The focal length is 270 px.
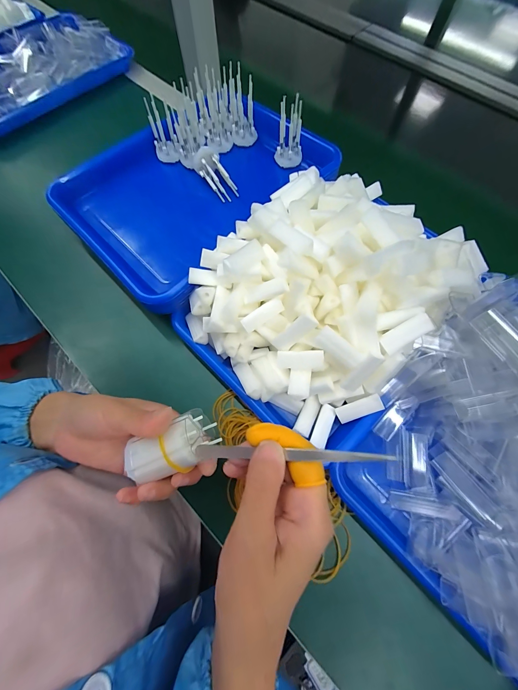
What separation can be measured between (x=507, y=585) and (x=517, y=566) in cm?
1.7

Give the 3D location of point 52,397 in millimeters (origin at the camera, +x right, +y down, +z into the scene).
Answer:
(-193, 48, 257)

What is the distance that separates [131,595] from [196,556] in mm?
174

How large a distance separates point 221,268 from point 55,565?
10.51 inches

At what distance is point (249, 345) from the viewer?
0.999 feet

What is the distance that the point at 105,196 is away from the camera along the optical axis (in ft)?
1.290

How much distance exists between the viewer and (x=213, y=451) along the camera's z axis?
193 millimetres

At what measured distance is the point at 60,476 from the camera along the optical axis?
0.740ft

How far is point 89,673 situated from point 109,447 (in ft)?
0.431

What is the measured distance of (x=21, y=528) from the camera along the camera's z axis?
0.181m

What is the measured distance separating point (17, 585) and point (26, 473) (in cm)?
6.8

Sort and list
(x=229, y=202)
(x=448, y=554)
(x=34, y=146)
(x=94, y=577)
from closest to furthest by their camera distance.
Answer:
(x=94, y=577) < (x=448, y=554) < (x=229, y=202) < (x=34, y=146)

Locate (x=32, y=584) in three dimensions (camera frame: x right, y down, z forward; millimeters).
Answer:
(-138, 146, 169)

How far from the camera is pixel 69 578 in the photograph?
0.185 meters

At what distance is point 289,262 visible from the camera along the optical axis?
261 mm

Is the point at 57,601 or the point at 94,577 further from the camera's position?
the point at 94,577

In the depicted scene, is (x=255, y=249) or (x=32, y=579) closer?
(x=32, y=579)

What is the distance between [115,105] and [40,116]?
0.134 metres

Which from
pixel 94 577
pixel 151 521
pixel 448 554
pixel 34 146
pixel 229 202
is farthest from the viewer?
pixel 34 146

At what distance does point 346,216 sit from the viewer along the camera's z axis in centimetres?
26.6

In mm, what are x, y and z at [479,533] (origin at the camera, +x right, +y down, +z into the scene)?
(192, 163, 239)

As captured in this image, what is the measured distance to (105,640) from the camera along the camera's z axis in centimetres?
17.9

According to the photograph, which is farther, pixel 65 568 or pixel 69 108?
pixel 69 108
